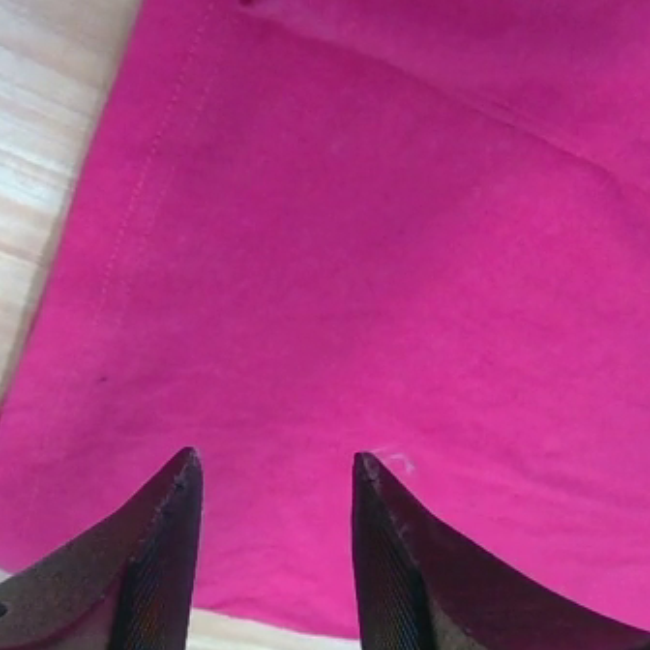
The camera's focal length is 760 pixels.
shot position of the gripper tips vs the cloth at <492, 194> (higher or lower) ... lower
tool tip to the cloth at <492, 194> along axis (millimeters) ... 89
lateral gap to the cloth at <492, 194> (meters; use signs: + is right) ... 0.06
